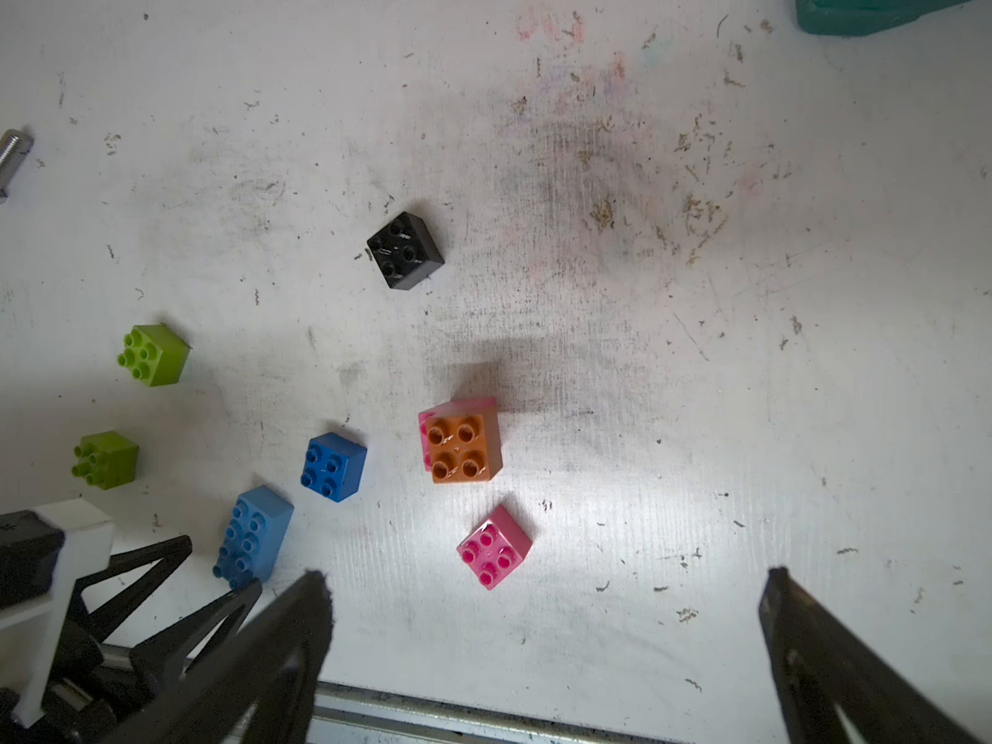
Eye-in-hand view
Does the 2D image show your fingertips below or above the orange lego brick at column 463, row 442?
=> Below
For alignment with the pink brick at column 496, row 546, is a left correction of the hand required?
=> Yes
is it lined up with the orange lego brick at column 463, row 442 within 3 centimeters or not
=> No
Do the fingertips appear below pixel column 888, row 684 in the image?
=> No
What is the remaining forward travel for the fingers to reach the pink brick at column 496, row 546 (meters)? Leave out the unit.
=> 0.115
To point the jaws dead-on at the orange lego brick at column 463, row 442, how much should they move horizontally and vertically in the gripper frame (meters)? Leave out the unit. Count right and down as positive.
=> -0.042, 0.034
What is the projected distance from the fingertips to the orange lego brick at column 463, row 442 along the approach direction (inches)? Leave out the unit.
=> 4.0
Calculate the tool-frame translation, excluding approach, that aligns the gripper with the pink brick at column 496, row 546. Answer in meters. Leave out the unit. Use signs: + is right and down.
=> -0.031, 0.115
